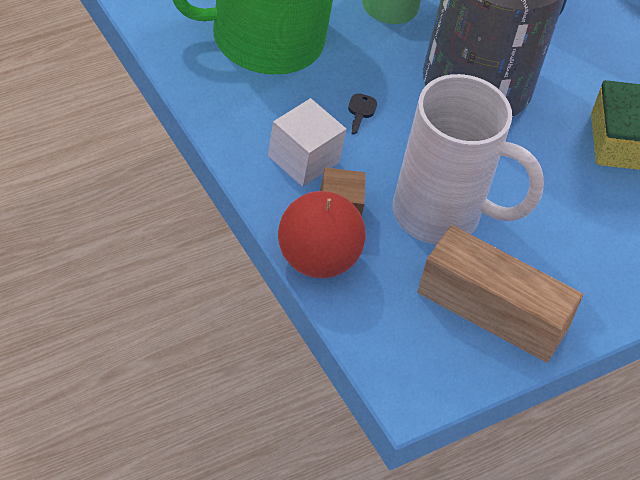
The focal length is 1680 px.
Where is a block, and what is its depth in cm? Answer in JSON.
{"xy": [499, 293], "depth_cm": 114.0}
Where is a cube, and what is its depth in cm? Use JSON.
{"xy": [306, 142], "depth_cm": 120.7}
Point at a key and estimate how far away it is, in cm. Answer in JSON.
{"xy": [361, 109], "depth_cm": 128.2}
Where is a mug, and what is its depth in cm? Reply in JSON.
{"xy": [456, 167], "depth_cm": 114.8}
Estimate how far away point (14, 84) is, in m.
2.381
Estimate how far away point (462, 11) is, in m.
1.218
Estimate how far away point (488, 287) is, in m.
1.142
